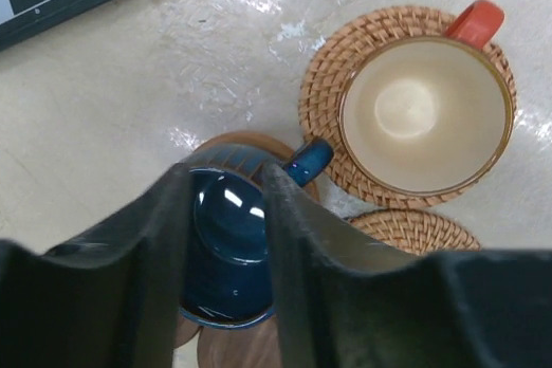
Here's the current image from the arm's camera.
The orange-tan cup has a width of 0.06 metres.
The z-distance from the camera to the orange-tan cup is 0.21 metres.
